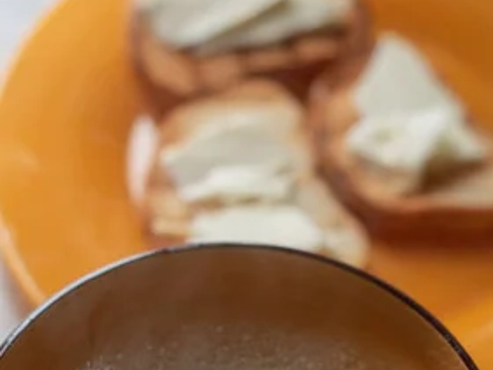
Input: Along the viewing direction, how far away is the slice of bread @ x=257, y=62 in inches? Tell me briefly.
Output: The z-distance from the camera to the slice of bread @ x=257, y=62 is 28.8 inches.
